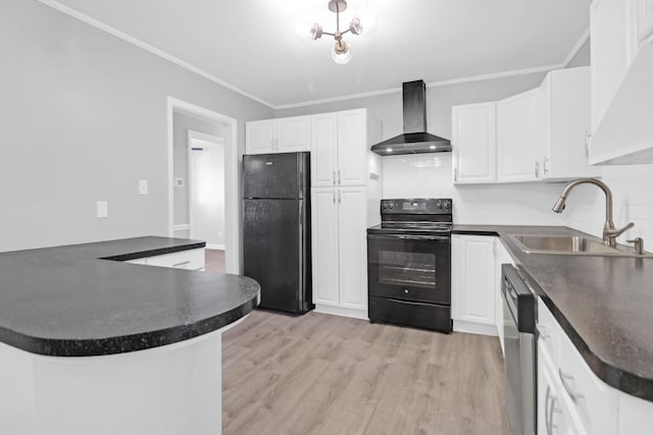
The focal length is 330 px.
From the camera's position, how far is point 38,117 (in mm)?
2000

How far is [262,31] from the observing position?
2.46m

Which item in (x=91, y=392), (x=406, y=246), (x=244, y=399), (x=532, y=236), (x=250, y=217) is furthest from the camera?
(x=250, y=217)

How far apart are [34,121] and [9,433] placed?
73.1 inches

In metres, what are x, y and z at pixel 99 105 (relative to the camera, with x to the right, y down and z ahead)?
(-1.61, -0.79, 2.33)

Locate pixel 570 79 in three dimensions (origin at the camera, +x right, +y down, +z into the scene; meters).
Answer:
(1.72, -0.97, 2.31)

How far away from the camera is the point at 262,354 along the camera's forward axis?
2547mm

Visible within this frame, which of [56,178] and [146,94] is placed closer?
[56,178]

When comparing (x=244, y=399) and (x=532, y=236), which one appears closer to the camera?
(x=244, y=399)

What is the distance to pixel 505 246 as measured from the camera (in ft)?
6.69

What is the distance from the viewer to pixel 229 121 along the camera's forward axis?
3596 mm

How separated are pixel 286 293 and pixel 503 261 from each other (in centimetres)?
204

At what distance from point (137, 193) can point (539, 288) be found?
8.85ft

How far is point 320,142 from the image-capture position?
345 centimetres

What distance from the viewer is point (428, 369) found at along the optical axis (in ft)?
7.58

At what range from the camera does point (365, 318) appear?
3.33 m

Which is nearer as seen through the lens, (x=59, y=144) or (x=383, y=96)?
(x=59, y=144)

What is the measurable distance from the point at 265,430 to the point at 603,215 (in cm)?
248

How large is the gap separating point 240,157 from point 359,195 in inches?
57.7

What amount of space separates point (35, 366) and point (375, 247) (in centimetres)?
269

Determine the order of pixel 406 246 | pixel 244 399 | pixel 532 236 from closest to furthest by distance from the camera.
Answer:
pixel 244 399, pixel 532 236, pixel 406 246

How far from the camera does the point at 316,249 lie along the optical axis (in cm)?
348

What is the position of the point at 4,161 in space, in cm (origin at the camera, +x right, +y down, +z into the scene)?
(-181, -31, 185)
